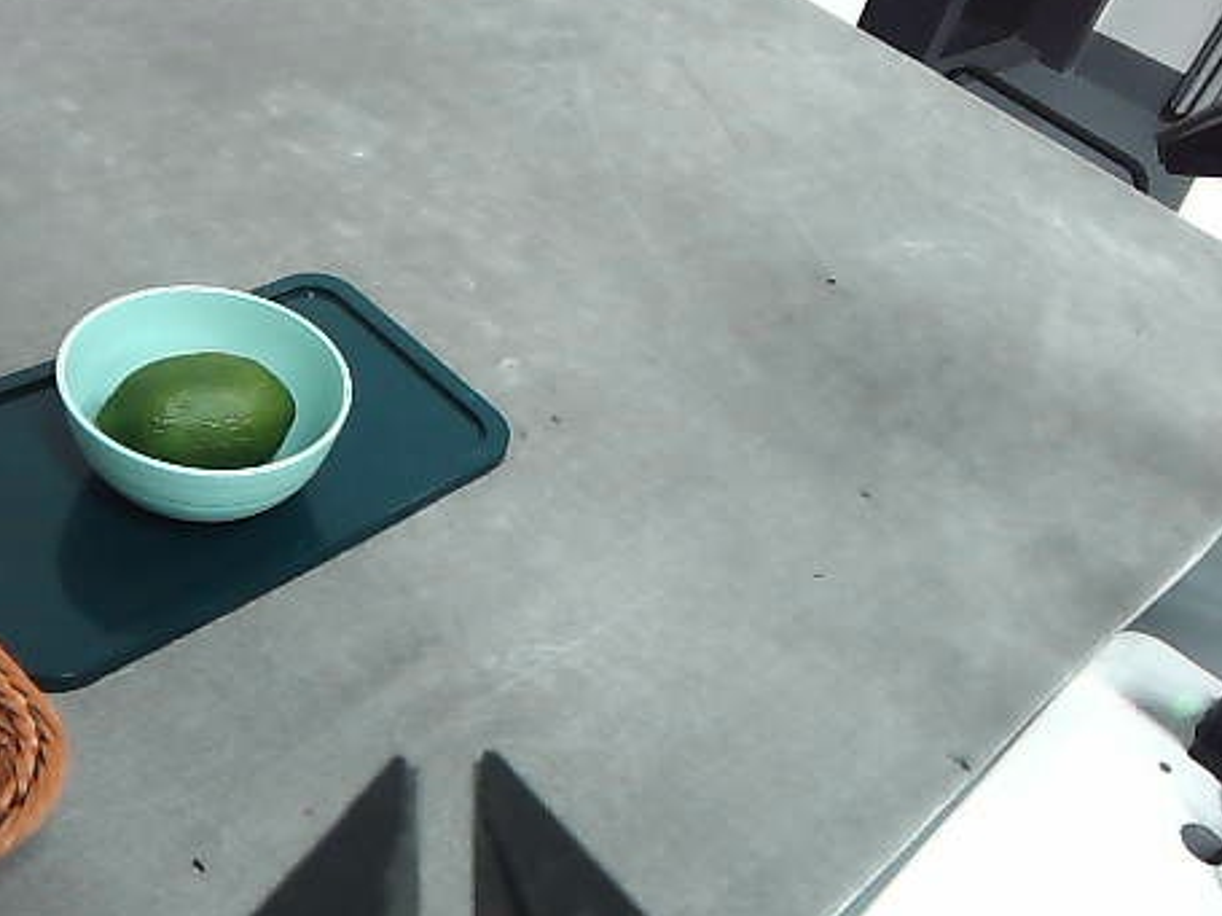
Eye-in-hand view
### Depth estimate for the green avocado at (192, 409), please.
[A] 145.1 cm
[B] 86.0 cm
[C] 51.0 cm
C

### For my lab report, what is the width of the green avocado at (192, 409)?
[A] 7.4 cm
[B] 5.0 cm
A

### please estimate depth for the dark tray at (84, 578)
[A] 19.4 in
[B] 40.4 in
A

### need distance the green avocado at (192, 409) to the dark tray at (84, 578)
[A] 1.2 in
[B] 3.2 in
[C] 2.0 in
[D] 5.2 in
B

